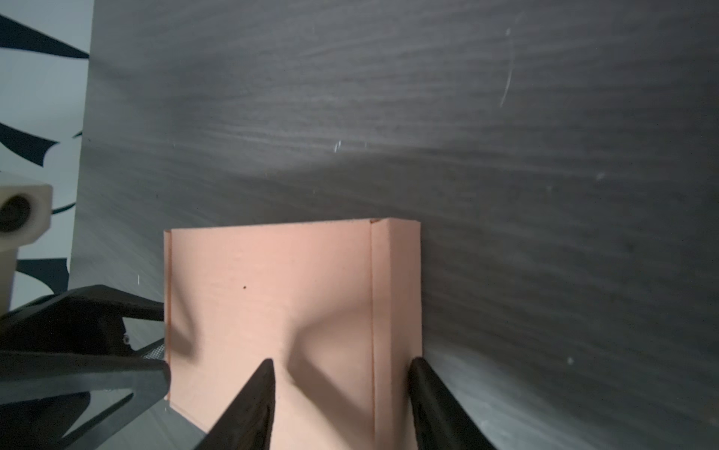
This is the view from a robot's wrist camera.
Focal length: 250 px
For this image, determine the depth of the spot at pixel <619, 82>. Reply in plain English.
Roughly 3.4in from the viewpoint.
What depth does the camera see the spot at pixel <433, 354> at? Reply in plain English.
About 4.6in.
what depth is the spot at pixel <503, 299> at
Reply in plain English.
Estimated at 4.0in.
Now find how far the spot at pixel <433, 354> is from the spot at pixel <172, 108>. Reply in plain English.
That's roughly 11.4in.
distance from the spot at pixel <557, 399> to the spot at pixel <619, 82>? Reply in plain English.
Around 4.2in, point to point.
